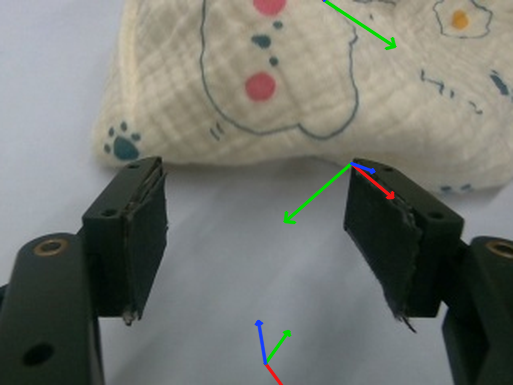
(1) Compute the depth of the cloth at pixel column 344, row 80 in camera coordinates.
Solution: approximately 4.1 inches
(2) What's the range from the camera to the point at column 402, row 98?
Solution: approximately 4.2 inches
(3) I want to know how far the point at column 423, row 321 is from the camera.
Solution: approximately 4.8 inches
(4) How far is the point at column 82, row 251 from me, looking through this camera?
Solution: approximately 2.7 inches
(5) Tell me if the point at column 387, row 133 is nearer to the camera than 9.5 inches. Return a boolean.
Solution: true
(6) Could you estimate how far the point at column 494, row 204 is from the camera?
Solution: approximately 5.7 inches
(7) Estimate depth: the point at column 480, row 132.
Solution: approximately 4.8 inches
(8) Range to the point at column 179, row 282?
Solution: approximately 4.6 inches
